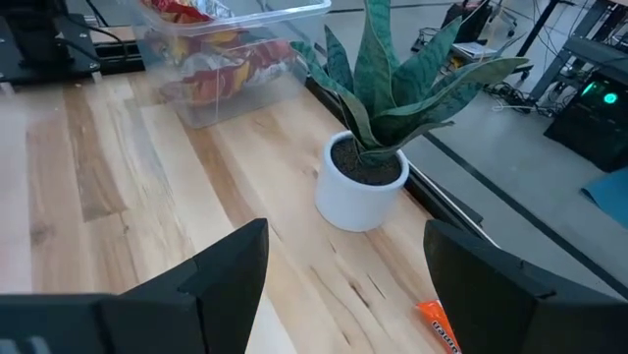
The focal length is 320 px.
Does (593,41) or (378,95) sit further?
(593,41)

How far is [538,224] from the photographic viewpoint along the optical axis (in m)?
1.638

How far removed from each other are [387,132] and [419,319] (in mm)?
187

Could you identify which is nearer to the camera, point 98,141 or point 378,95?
point 378,95

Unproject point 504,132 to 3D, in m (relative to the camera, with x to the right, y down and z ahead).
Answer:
(1.319, -0.334, 2.248)

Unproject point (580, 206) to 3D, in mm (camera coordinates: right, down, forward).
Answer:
(1484, 156, 1791)

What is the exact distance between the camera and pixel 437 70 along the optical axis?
0.269 metres

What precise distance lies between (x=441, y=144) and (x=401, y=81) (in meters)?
1.897

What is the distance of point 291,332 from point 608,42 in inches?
121.25

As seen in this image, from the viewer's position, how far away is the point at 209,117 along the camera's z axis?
45.8 cm

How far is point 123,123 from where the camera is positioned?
17.50 inches

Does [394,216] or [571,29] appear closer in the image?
[394,216]

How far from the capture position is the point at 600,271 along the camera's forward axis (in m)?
1.476

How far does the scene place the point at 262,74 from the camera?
0.477 meters

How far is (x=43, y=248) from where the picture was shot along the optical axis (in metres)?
0.306

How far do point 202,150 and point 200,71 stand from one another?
10.3 cm

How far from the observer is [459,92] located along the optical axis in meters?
0.269

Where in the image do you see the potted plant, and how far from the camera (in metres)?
(377, 128), 0.289 metres
